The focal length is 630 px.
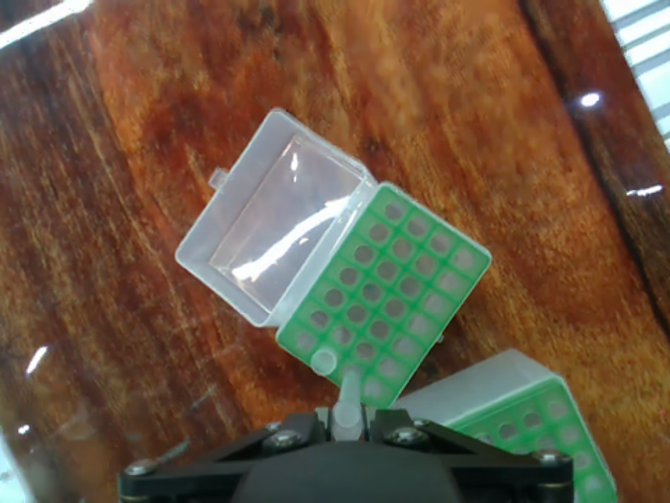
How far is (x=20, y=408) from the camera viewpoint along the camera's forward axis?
1.809 ft

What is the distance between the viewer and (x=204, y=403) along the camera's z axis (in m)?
0.541

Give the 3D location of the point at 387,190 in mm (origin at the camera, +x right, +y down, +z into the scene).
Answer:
(33, -38, 391)

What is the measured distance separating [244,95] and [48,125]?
0.554ft

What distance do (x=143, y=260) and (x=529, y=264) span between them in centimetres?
32.4

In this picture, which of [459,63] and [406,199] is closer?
[406,199]

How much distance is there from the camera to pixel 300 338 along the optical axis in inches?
15.68

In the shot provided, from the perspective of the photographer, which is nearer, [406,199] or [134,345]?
[406,199]

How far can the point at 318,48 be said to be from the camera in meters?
0.522

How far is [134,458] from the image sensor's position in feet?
1.793

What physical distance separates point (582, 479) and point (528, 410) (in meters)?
0.054

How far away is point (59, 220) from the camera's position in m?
0.545

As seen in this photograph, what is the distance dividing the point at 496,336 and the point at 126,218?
0.326 metres

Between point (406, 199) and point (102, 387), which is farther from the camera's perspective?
point (102, 387)

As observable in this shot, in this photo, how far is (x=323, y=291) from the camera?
15.62 inches

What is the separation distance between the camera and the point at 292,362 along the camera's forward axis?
0.534m

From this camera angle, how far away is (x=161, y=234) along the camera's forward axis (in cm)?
53.9

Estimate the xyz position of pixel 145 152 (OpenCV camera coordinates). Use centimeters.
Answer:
(-15.9, -8.3, 53.7)

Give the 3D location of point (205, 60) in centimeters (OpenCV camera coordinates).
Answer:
(-10.7, -15.9, 53.0)

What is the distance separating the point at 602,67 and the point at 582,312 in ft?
0.654

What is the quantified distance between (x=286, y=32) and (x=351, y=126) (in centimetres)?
9.4
